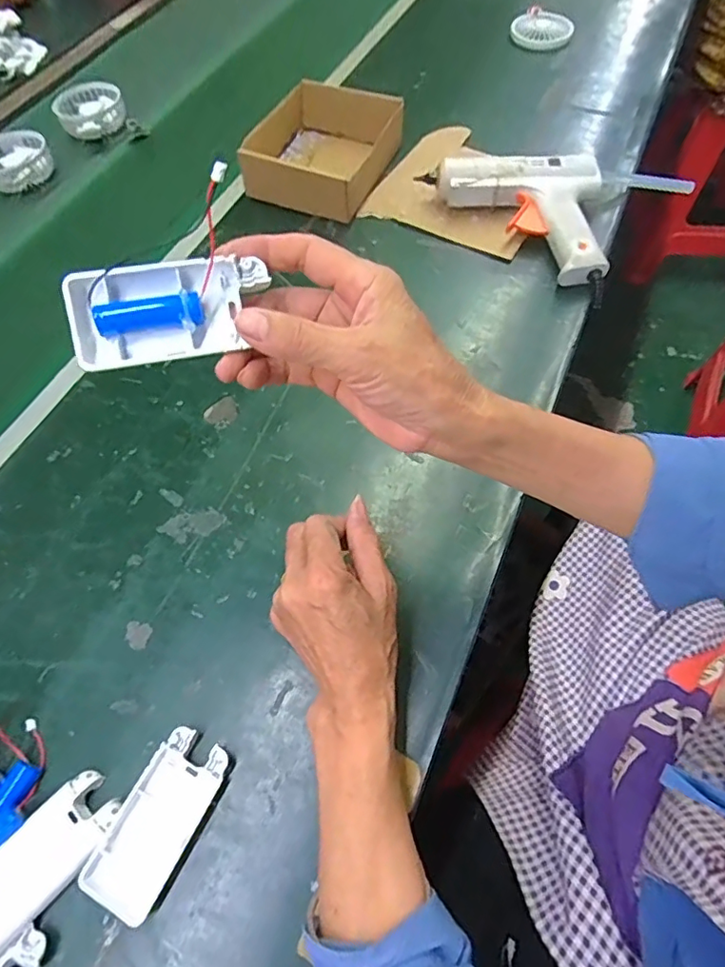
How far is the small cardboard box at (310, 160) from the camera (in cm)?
62.8
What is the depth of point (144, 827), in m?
0.31
